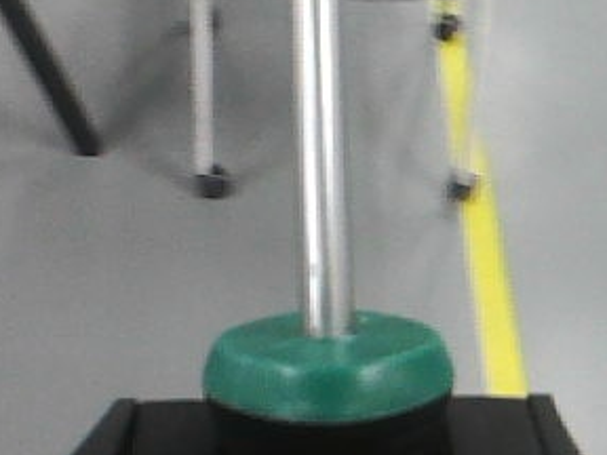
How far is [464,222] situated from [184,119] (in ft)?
1.768

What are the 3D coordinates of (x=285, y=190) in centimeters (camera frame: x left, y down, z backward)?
(3.0, -6.3, -175.5)

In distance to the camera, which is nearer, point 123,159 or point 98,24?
point 123,159

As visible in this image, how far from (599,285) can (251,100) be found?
0.714 meters

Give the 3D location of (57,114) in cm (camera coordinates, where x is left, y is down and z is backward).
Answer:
(40.5, -18.7, -173.5)

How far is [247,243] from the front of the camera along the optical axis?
65.92 inches

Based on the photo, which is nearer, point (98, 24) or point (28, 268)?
point (28, 268)

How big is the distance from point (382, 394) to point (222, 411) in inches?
0.62

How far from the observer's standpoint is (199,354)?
1513 mm

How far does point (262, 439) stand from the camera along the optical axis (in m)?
0.096

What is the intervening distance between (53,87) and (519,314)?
2.713ft

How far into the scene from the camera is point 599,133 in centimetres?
193.4

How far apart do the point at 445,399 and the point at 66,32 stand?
2043 mm

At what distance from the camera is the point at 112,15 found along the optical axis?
6.891 ft

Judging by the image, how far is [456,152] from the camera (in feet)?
6.143

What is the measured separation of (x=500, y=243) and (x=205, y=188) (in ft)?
1.624

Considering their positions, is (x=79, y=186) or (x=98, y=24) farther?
(x=98, y=24)

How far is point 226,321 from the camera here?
5.109 ft

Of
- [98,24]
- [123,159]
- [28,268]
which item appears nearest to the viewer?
[28,268]

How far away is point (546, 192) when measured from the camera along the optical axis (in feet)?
5.928

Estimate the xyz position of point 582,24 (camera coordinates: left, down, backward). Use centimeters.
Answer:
(-59.2, -43.2, -219.2)

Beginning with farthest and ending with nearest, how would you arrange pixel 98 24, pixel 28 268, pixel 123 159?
1. pixel 98 24
2. pixel 123 159
3. pixel 28 268

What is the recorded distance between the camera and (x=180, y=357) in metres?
1.506
